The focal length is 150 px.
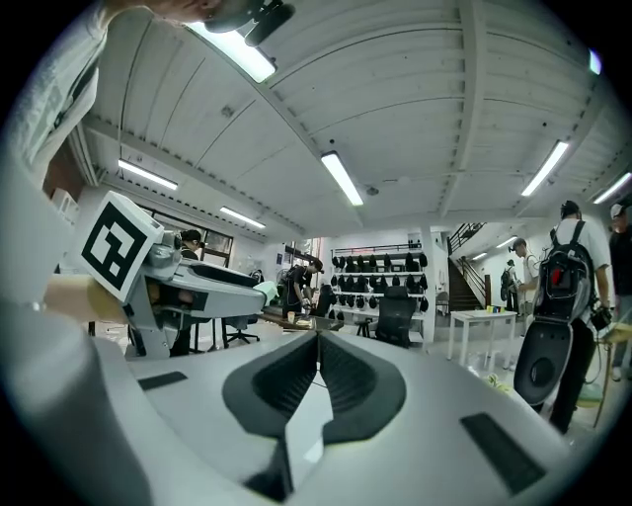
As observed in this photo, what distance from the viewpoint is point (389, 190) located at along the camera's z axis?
2543 millimetres

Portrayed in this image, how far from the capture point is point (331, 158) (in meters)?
1.552

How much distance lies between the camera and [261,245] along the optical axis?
17.525ft

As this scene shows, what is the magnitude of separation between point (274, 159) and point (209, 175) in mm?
1388

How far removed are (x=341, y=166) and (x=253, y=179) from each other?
1722 millimetres

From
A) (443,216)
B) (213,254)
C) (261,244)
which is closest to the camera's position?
(443,216)

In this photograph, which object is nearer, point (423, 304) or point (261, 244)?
point (423, 304)

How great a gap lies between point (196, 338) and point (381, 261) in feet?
11.104

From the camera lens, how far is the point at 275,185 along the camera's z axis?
2.635m

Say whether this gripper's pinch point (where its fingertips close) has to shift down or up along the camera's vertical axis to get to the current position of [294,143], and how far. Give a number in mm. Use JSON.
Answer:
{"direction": "up", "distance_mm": 1596}

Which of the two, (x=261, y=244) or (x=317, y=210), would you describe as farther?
(x=261, y=244)

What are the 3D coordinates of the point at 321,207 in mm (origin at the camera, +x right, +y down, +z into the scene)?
(59, -1172, 3369)

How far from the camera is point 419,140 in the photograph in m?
1.423

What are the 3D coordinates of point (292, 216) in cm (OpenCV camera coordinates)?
(-70.8, -109.9, 393.9)

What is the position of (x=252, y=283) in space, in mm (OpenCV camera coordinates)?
(-99, 38, 209)

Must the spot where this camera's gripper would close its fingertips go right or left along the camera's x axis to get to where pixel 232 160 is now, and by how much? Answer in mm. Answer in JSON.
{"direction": "left", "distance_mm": 1389}

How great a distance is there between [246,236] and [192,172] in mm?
3034

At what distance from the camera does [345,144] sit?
5.601ft

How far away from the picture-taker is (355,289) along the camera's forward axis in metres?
3.140

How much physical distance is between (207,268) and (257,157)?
8.212 ft

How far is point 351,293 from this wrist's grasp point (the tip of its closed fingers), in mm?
3203

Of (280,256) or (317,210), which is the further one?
(280,256)

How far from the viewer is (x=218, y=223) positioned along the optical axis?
161.75 inches

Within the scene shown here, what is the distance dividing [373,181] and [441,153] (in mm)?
1173

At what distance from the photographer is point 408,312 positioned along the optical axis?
1.596 meters

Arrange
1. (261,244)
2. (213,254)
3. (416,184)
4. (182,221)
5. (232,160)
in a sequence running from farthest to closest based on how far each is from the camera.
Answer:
(261,244), (213,254), (182,221), (416,184), (232,160)

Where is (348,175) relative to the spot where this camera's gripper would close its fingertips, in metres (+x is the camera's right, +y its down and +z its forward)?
(0.394, -1.141, 1.710)
